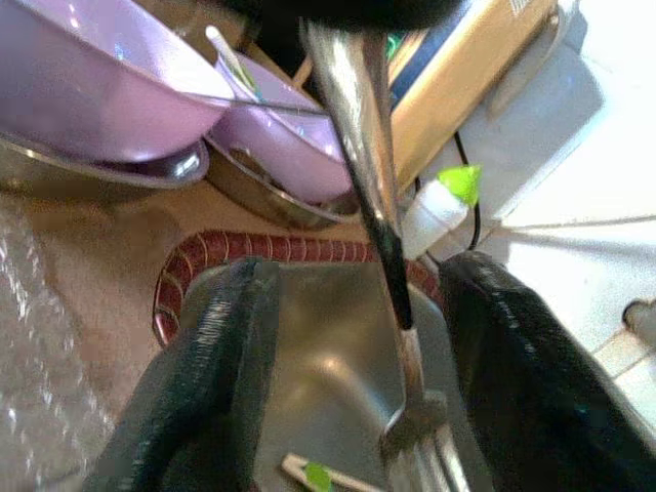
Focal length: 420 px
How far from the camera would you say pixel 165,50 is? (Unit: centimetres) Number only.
24.0

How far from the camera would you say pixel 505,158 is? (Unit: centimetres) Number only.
46.8

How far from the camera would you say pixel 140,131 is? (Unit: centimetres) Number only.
15.6

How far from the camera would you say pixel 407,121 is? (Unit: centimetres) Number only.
37.3

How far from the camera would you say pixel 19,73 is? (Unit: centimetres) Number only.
12.7

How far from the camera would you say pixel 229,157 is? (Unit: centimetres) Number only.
24.8

